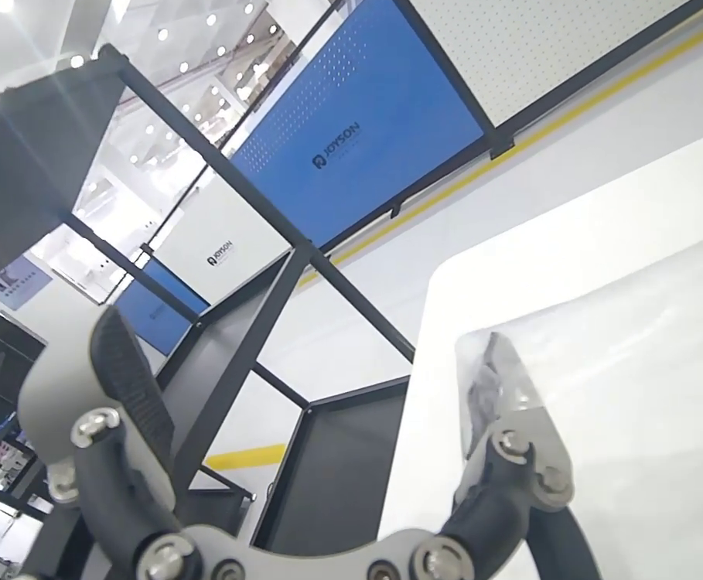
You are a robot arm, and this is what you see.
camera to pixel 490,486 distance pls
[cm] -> It's about 7.7 centimetres away.
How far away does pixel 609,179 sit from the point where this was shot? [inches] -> Somewhere near 55.1 inches.
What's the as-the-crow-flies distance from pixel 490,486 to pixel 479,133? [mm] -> roughly 2374 millimetres
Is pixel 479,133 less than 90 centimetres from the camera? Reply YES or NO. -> NO
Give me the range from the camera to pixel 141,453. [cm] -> I'd estimate 7.9 centimetres.
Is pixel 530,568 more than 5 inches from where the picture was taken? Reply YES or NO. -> YES
